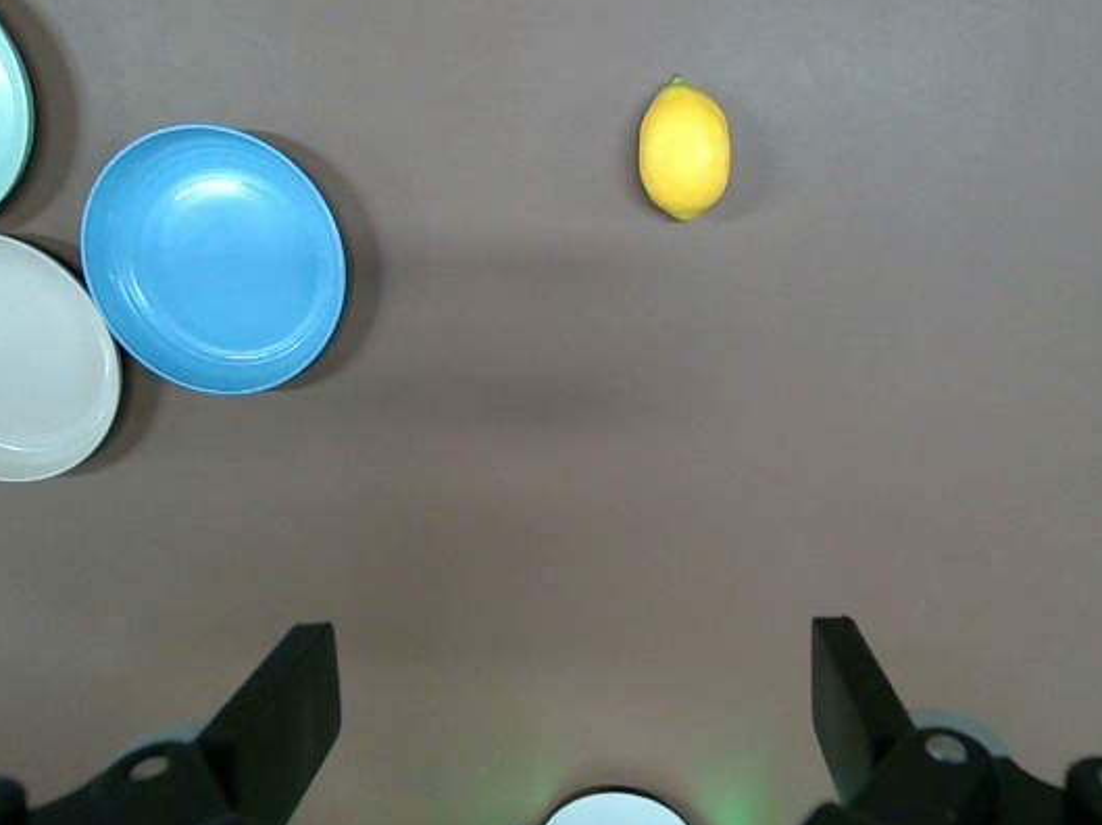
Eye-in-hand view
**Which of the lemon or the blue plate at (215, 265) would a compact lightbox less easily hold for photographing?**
The blue plate

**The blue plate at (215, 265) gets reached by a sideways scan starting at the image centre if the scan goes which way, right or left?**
Left

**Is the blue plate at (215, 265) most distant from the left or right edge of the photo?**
Right

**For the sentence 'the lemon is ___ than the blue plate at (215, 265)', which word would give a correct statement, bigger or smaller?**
Smaller

